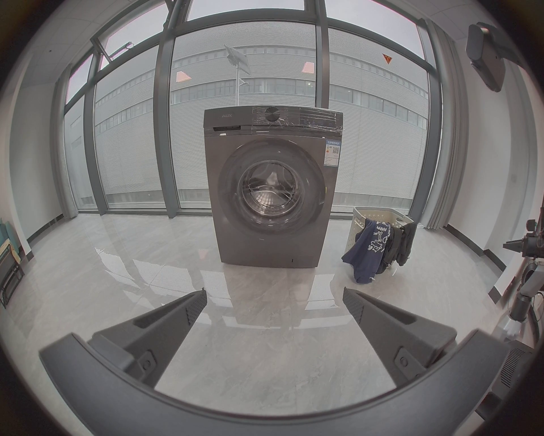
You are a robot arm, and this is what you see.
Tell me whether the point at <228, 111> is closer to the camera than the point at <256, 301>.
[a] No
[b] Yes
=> [b] Yes
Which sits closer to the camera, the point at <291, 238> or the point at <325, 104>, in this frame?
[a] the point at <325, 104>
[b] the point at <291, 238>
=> [b] the point at <291, 238>
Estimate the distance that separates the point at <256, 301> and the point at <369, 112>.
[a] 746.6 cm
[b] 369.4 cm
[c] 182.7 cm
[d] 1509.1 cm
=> [c] 182.7 cm
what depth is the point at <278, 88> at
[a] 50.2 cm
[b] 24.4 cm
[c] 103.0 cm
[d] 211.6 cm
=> [c] 103.0 cm
